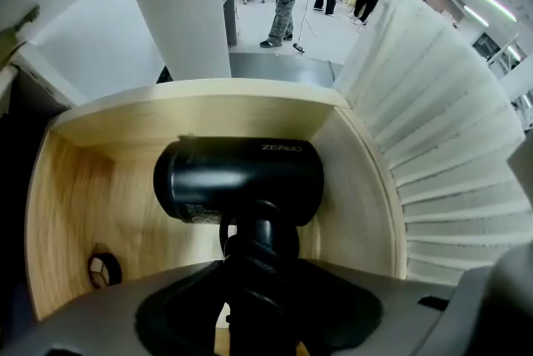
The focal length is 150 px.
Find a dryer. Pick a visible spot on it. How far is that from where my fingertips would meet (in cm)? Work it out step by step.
Where the fingertips would meet: pixel (269, 258), depth ≈ 11.0 cm
Dryer: pixel (239, 179), depth ≈ 10.9 cm
Ahead = object depth - fingertip depth = 10.9 - 11.0 = -0.1 cm
Right of the fingertips ≈ -2.2 cm
Down from the fingertips ≈ -6.0 cm
Distance = √(ahead² + right² + down²) = √((-0.1)² + (-2.2)² + (-6.0)²) = 6.4 cm
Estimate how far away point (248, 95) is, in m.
0.082
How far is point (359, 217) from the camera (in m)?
0.098
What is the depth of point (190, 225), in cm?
15.6
